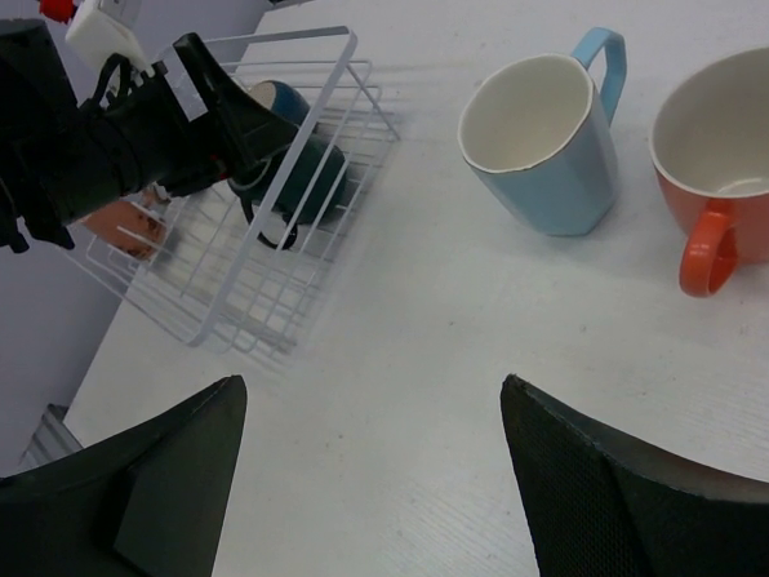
To move the view from the orange cup at 714,140 over to the light blue cup at 536,140, should the camera pan right or left? -> Left
Would nudging the light blue cup at 536,140 a little to the left in the camera's view make the gap between the light blue cup at 536,140 and the gripper smaller or larger? -> Smaller
To centre the orange cup at 714,140 in the photo, should the orange cup at 714,140 be slid right or left, as seen from the camera? -> Left
